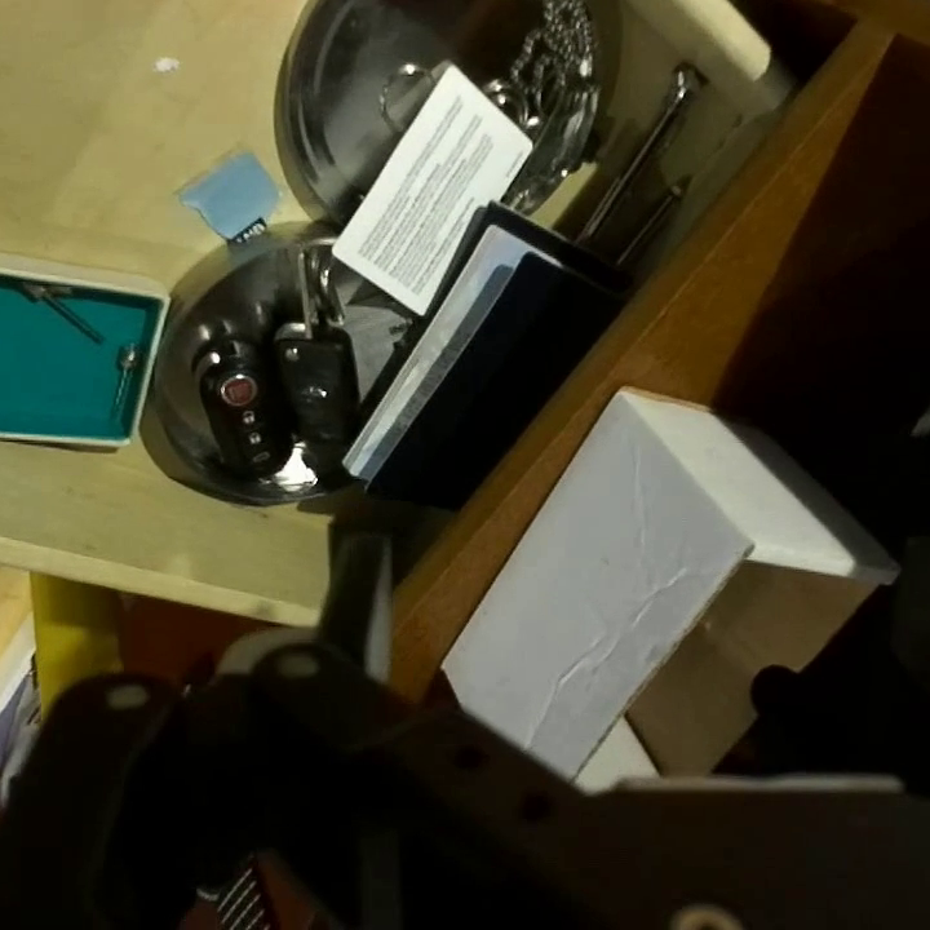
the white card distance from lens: 378 millimetres
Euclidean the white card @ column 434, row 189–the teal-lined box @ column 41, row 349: 165 millimetres
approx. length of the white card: 85 millimetres
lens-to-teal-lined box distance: 365 millimetres
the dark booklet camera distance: 396 millimetres
